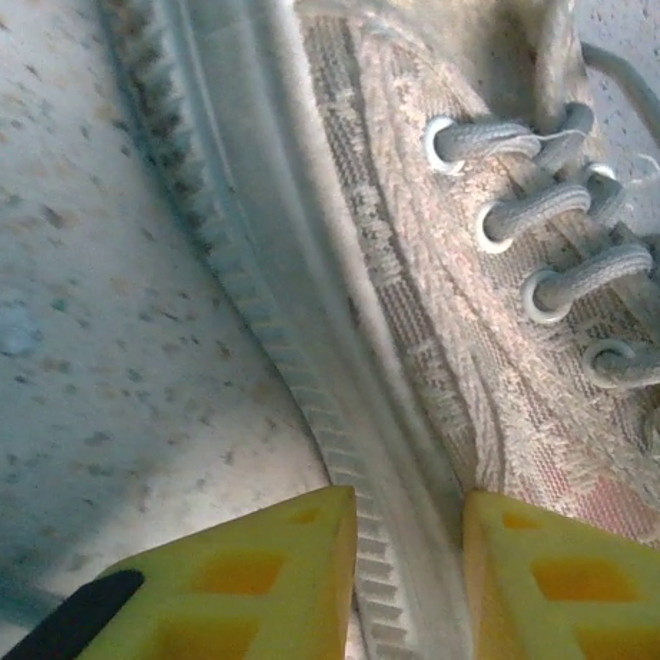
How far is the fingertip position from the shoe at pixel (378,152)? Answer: Roughly 2.3 in.
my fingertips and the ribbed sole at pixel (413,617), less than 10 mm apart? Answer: No.
